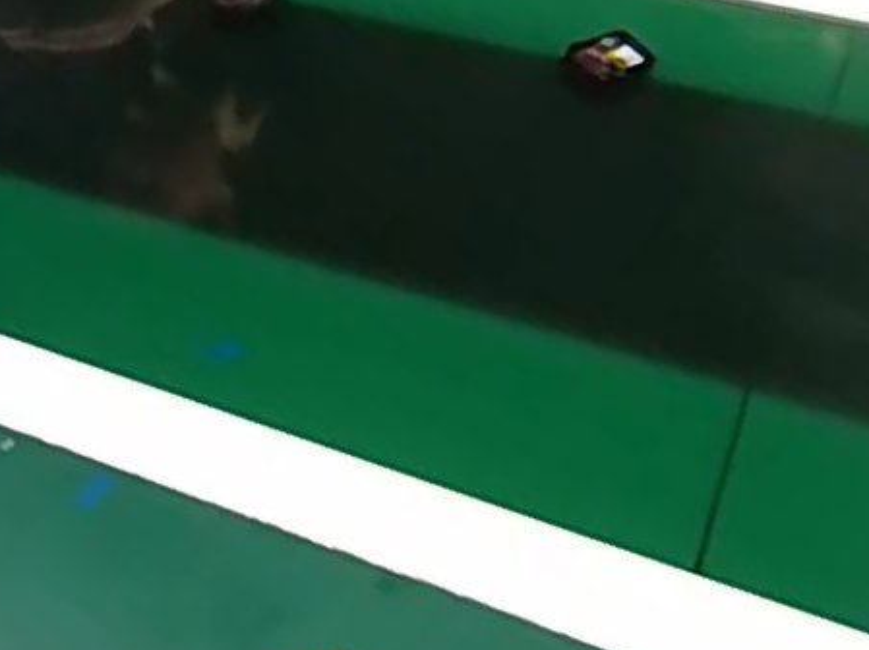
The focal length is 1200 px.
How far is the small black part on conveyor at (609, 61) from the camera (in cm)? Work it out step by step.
Opposite edges: (570, 69), (648, 49)
Actual size ≈ 4.6 cm
Size in the image = √((648 − 570)² + (69 − 49)²) = 81 px
Depth = focal length × actual size / size in the image = 1200 × 4.6 / 81 = 68.1 cm
